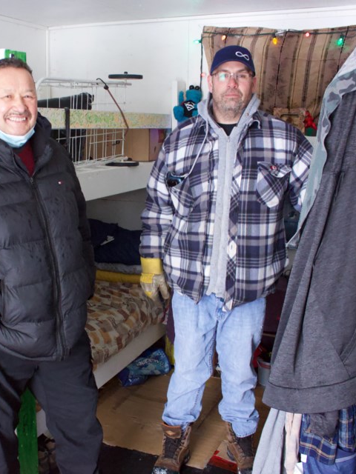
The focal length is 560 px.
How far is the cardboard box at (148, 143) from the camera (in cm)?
310.5
